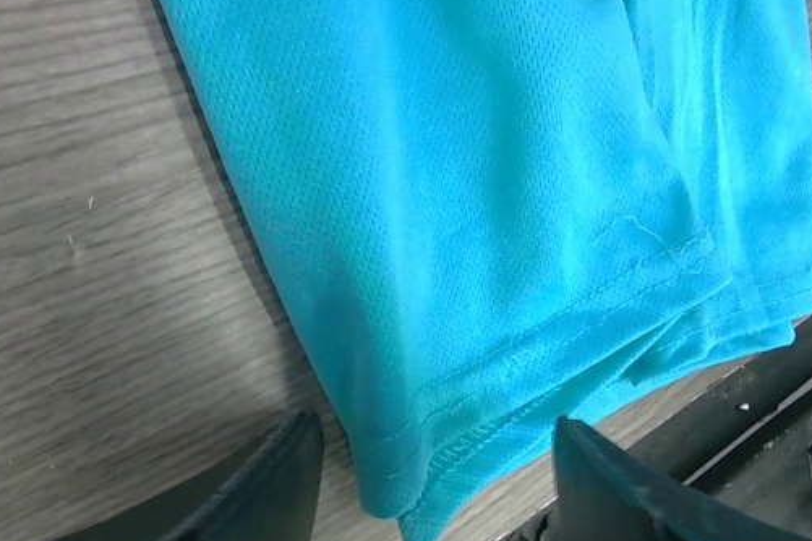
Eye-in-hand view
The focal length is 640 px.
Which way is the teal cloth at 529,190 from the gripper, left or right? Right.
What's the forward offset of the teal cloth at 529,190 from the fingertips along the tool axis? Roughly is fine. 5 cm.
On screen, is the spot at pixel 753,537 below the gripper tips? Yes.
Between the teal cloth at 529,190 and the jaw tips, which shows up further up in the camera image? The teal cloth at 529,190.
